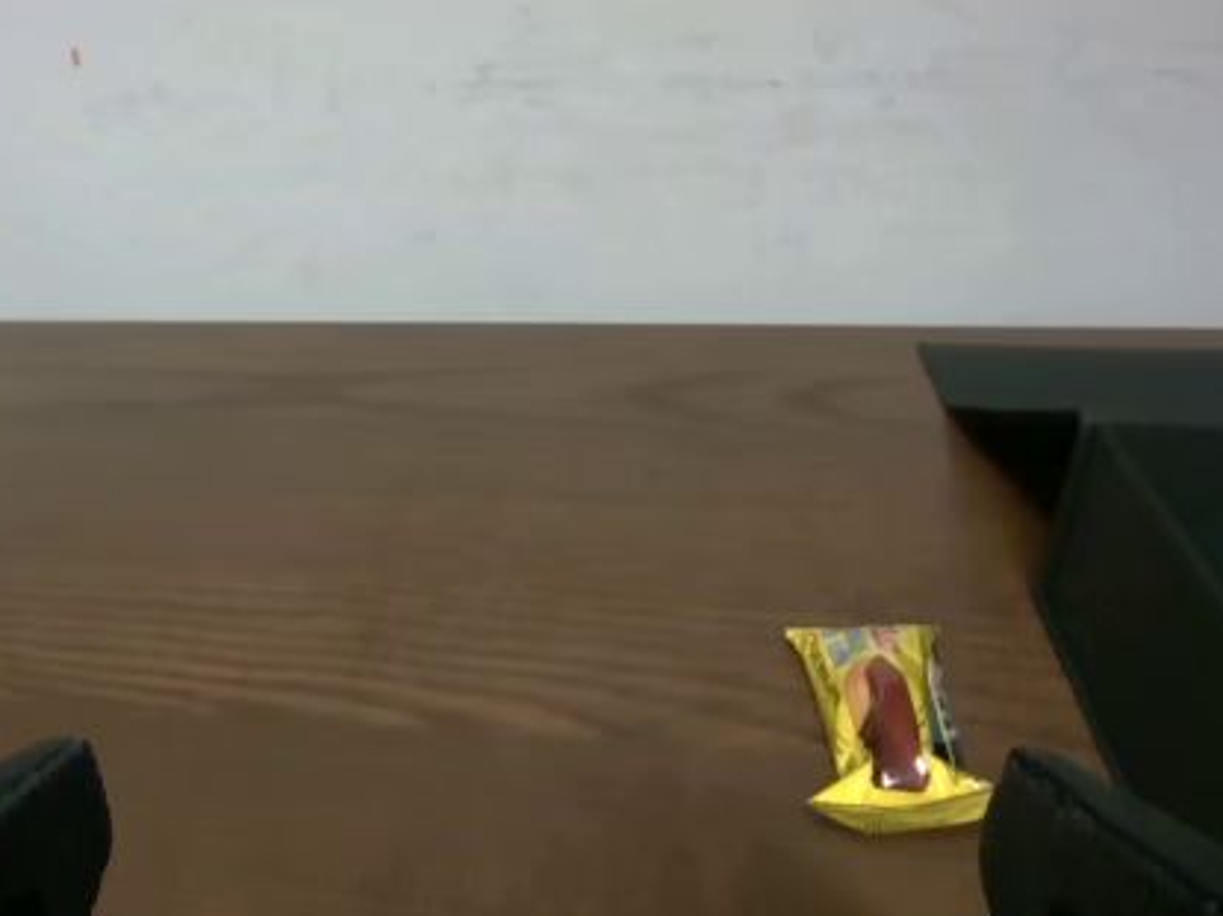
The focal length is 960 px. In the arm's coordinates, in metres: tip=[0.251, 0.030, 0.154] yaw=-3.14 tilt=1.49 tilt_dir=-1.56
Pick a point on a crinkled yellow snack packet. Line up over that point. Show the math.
Crinkled yellow snack packet: at (900, 790)
Where the gripper would land: below the picture
Gap right in the picture ≈ 0.097 m
Gap up in the picture ≈ 0.121 m
Picture right, in the arm's axes = (cos(yaw), sin(yaw)) = (cos(-3.14), sin(-3.14)) = (-1.000, -0.002)
Picture up, in the arm's axes = (-sin(yaw), cos(yaw)) = (0.002, -1.000)
Move = gap right * picture right + gap up * picture up = 0.097 * (-1.000, -0.002) + 0.121 * (0.002, -1.000) = (-0.097, -0.121) m
Target = tip + move = (0.251, 0.030) + (-0.097, -0.121) = (0.154, -0.091) m
Length of the move = sqrt((-0.097)^2 + (-0.121)^2) = 0.155 m
Lined up already (within 0.02 m)? 0.155 >= 0.02, so no
